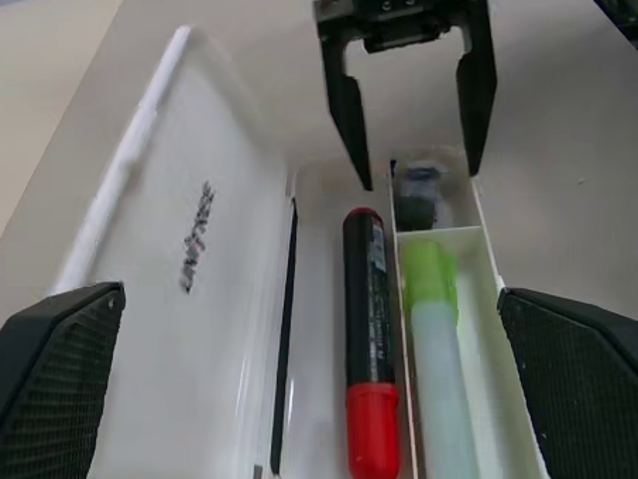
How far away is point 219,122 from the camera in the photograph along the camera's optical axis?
240 millimetres

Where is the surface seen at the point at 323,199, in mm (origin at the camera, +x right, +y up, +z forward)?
(2, 20, 291)

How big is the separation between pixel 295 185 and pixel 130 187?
0.456 feet

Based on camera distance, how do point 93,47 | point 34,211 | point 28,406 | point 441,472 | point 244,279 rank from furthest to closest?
1. point 93,47
2. point 34,211
3. point 244,279
4. point 441,472
5. point 28,406

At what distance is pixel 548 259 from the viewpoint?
0.24 metres

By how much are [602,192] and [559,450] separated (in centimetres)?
21.3

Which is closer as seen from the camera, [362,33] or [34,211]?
[362,33]

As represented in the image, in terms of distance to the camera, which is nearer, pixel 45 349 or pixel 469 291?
pixel 45 349

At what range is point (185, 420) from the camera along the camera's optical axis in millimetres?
168

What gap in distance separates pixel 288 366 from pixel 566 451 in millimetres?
153

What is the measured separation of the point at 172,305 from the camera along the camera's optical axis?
17.6cm

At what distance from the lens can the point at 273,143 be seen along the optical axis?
28.7 centimetres

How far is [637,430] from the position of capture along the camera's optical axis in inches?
2.61

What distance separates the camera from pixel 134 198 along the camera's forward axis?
0.17 metres

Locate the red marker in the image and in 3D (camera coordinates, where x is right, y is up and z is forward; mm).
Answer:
[369,348], at (18, -40, 208)

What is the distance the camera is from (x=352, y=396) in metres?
0.20

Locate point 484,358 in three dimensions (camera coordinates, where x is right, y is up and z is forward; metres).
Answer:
(0.063, -0.045, 0.215)

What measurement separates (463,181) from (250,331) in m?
0.13
